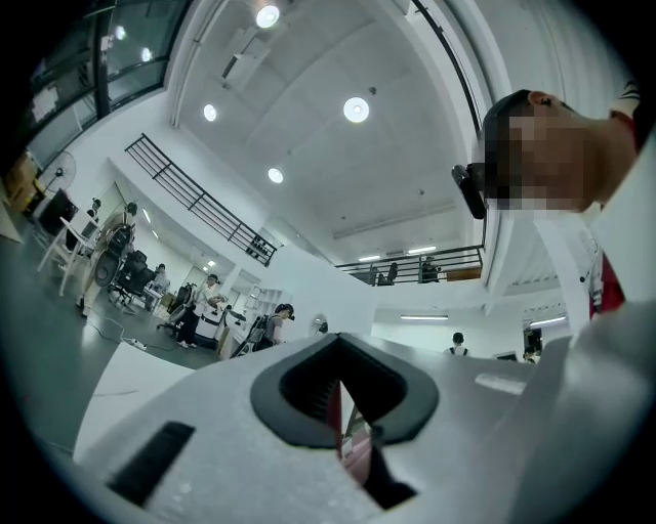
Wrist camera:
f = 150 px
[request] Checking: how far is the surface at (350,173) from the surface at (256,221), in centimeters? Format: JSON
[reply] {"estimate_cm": 375.0}
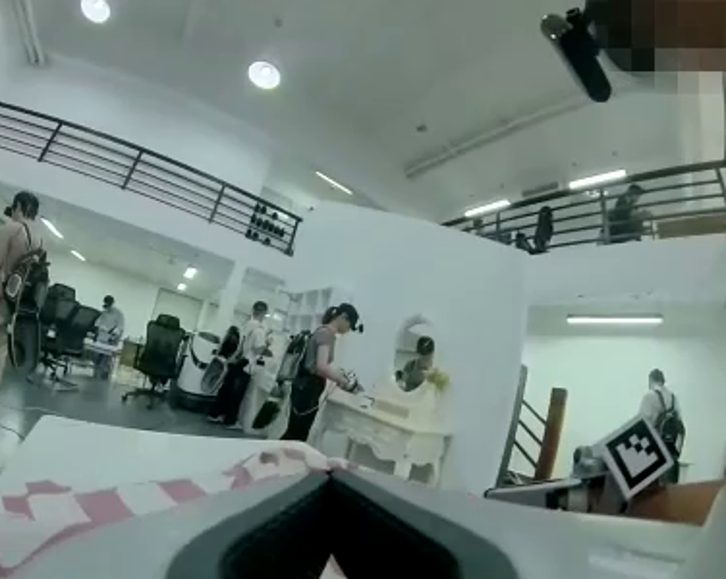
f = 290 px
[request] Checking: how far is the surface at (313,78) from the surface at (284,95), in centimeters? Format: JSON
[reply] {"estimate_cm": 73.7}
